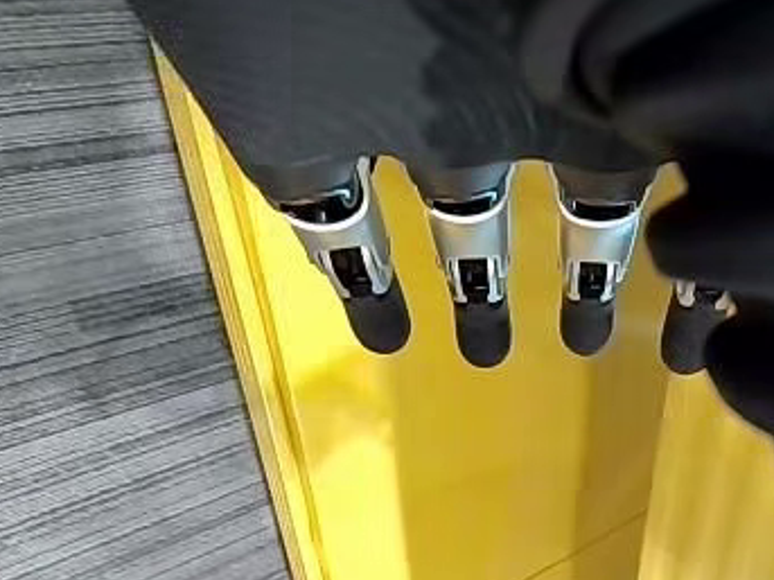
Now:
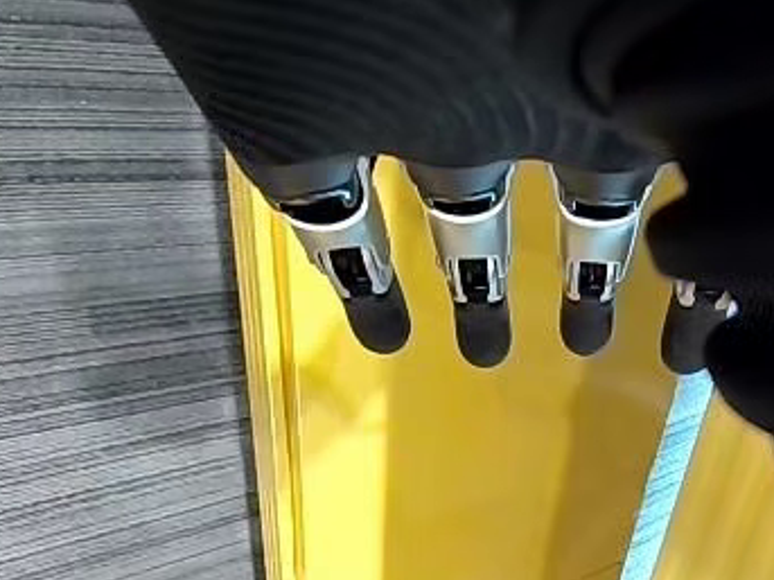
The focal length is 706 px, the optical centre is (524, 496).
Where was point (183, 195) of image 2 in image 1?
[147, 171]
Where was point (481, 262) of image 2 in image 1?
on the gripper
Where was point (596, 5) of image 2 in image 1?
on the gripper
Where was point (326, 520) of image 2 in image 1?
[338, 491]
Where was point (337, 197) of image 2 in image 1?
on the gripper
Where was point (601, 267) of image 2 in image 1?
on the gripper
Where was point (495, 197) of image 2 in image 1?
on the gripper
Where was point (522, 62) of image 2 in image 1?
on the gripper
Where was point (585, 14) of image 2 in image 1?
on the gripper
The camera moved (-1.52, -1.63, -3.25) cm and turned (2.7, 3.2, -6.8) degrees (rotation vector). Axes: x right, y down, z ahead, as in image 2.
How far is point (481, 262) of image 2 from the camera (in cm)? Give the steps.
Same point in image 1: it moves with the camera, so can't triangulate
Depth ≈ 16.2 cm
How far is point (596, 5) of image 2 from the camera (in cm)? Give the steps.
Same point in image 1: it moves with the camera, so can't triangulate
Depth ≈ 5.5 cm
